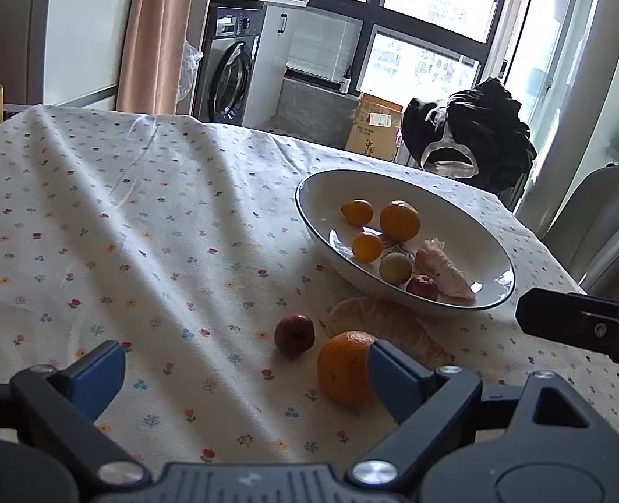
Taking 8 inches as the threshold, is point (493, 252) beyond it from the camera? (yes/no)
yes
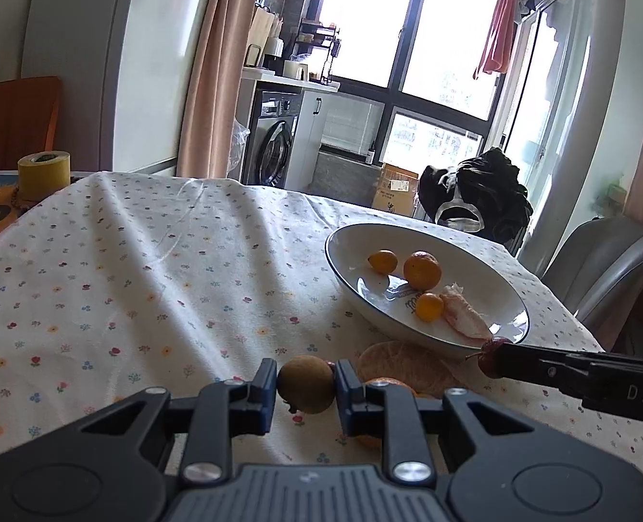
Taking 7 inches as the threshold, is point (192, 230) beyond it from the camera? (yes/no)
yes
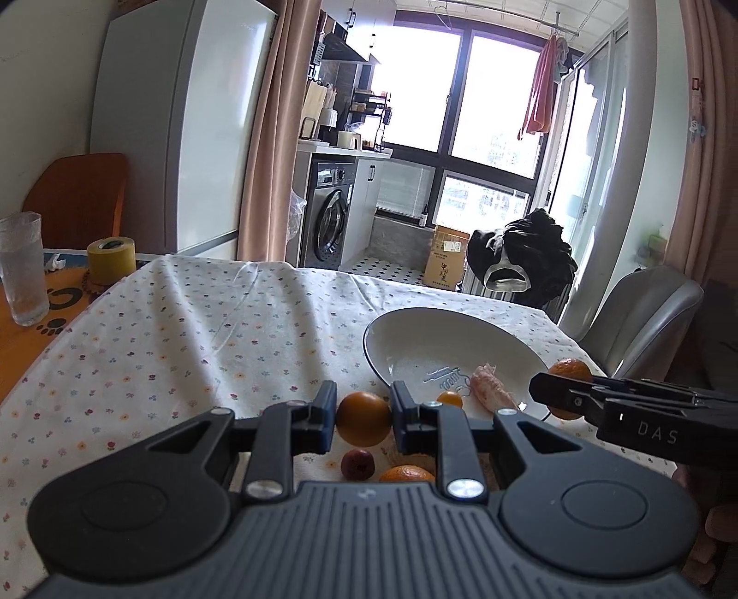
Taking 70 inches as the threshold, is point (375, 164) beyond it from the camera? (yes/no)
yes
